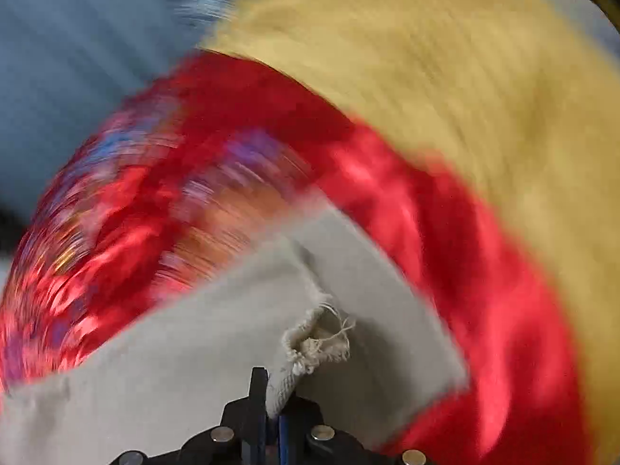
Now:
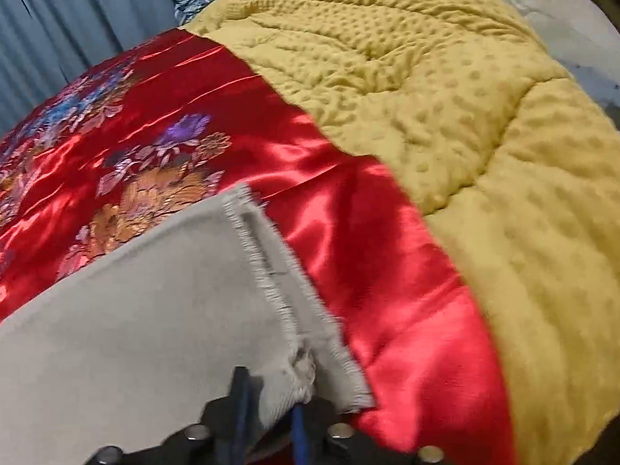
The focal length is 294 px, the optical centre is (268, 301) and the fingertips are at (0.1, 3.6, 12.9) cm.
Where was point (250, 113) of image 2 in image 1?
[312, 127]
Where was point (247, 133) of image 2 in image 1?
[313, 146]
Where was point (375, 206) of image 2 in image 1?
[449, 210]
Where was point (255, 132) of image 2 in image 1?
[321, 145]
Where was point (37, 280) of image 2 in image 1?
[128, 308]
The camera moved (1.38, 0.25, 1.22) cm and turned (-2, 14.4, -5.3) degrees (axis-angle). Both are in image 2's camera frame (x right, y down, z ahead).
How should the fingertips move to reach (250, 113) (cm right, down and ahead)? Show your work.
Same point in image 1: (312, 127)
Lens distortion: too large to triangulate
Depth ≈ 23.8 cm
Right of the camera ≈ -1.7 cm
Down from the camera ≈ -17.9 cm
From the fingertips = (right, down, depth) − fingertips = (-1.7, -17.9, 23.8) − (0.1, 3.6, 12.9) = (-1.8, -21.5, 10.9) cm
Between the fingers? no
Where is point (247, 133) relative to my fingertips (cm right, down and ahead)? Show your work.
Same point in image 1: (313, 146)
Lens distortion: too large to triangulate
Depth ≈ 21.8 cm
Right of the camera ≈ -1.8 cm
Down from the camera ≈ -14.2 cm
From the fingertips = (right, down, depth) − fingertips = (-1.8, -14.2, 21.8) − (0.1, 3.6, 12.9) = (-1.9, -17.8, 8.9) cm
Between the fingers? no
